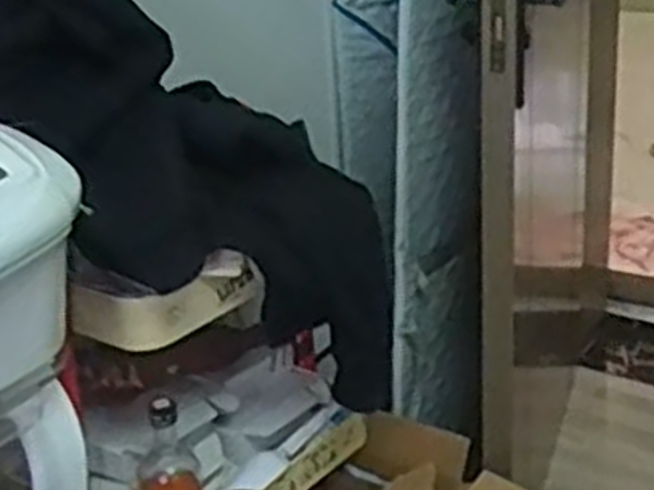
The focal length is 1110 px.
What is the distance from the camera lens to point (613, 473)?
1952 mm

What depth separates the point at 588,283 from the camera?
2.34 metres

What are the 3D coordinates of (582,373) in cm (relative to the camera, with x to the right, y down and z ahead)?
(50.2, 25.2, 219.0)

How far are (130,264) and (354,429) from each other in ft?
1.39

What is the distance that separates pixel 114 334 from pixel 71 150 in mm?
218

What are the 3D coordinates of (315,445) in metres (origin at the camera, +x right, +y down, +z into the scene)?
(-0.013, 0.241, 1.347)

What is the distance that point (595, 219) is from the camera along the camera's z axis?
7.768 ft

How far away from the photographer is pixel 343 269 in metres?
1.23

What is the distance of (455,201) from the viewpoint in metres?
1.66

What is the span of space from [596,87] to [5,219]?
5.269 ft

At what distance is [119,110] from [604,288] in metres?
1.45

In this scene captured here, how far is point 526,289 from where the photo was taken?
2.20m

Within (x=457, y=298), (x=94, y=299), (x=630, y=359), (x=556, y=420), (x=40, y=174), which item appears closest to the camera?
(x=40, y=174)

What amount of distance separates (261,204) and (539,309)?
1190 mm

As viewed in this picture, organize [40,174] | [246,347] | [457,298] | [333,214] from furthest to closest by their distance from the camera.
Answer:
[457,298]
[246,347]
[333,214]
[40,174]

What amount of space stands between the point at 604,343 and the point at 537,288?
21.9 centimetres

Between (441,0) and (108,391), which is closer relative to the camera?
(108,391)

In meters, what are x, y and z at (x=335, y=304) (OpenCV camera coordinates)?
(0.009, 0.066, 1.241)

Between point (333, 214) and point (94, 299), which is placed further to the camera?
point (333, 214)

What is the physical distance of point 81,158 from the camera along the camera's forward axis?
119.9 cm

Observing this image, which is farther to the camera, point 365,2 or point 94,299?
point 365,2

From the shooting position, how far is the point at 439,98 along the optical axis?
158.8 cm

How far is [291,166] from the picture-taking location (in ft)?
3.84
